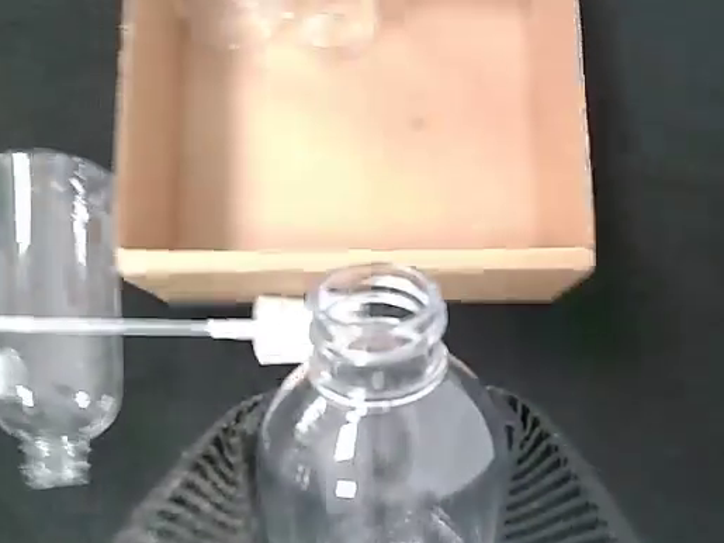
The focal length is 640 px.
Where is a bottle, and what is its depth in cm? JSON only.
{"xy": [364, 491], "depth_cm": 10.1}
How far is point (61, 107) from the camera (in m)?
0.266
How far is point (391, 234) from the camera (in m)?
0.261
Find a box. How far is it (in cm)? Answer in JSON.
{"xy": [283, 161], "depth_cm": 26.6}
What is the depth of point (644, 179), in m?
0.271
